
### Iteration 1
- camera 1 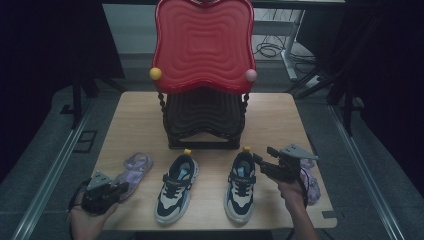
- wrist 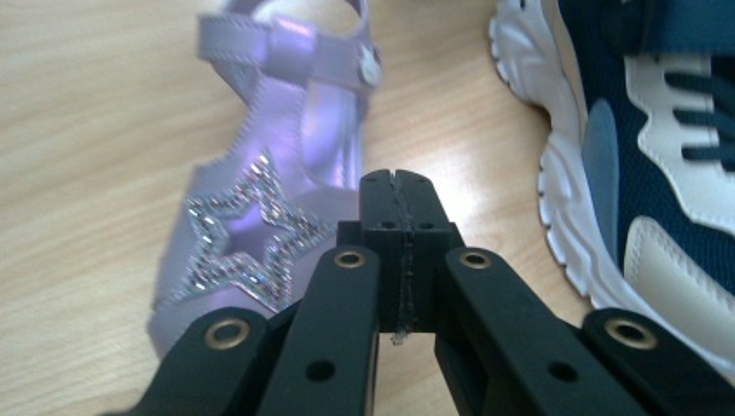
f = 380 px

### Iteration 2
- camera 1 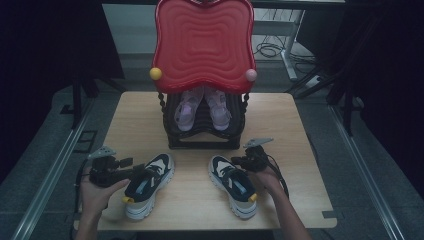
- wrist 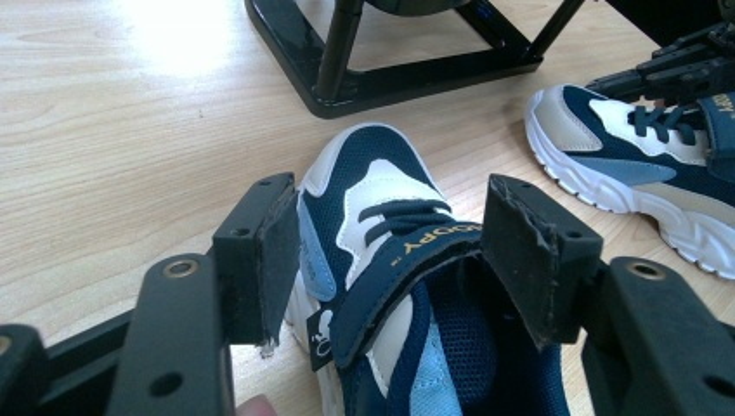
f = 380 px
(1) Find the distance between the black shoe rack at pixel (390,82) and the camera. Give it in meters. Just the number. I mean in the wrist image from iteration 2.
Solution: 0.291
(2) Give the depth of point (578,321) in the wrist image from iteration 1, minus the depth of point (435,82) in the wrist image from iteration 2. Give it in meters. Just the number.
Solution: -0.149
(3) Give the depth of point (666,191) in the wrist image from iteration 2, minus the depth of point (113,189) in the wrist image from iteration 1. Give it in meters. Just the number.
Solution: 0.115
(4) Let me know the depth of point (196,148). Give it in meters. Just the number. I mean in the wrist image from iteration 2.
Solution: 0.223
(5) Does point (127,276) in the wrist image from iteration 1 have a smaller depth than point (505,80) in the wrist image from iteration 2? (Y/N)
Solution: Y
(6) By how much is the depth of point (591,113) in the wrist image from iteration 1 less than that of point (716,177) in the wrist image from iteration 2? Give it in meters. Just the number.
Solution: 0.108
